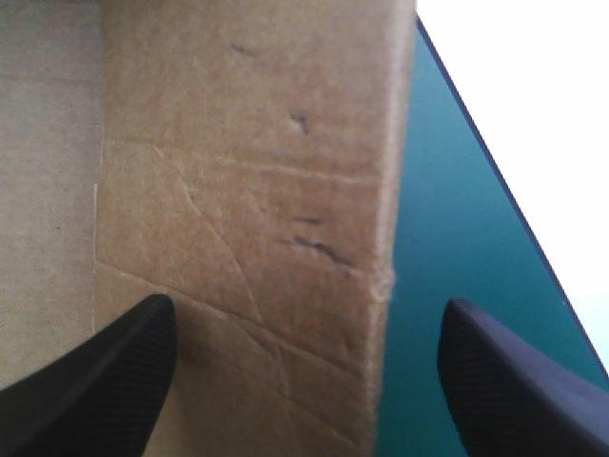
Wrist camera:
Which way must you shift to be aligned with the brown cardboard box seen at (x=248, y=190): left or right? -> left
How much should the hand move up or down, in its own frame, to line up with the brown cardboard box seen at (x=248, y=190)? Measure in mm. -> 38 millimeters up
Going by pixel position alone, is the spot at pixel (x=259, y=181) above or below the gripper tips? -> above
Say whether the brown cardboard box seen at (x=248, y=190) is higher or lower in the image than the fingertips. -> higher
